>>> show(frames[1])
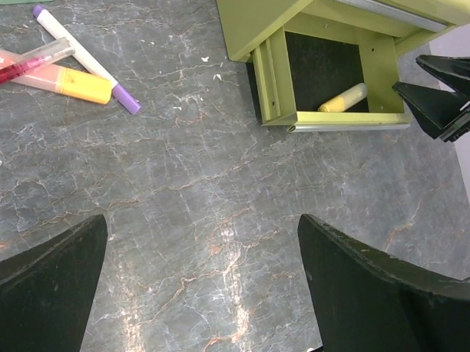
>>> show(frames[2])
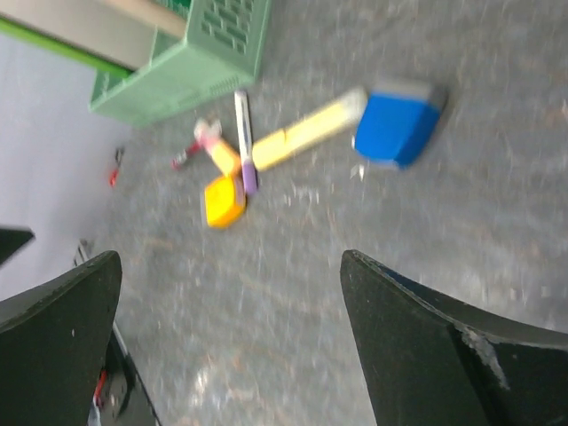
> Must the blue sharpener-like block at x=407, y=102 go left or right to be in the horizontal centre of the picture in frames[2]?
left
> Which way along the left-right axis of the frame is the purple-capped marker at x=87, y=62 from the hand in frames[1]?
left
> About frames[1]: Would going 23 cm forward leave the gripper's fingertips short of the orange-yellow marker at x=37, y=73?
no
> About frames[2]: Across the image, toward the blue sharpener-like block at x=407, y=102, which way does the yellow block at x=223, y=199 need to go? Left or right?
right
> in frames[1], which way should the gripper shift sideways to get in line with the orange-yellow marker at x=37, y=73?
left
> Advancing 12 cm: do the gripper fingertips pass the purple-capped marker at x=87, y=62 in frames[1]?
no
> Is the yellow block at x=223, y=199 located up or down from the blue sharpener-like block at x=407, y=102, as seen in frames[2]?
down
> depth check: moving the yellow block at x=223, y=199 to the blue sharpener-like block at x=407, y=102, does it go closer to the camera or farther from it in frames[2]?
closer
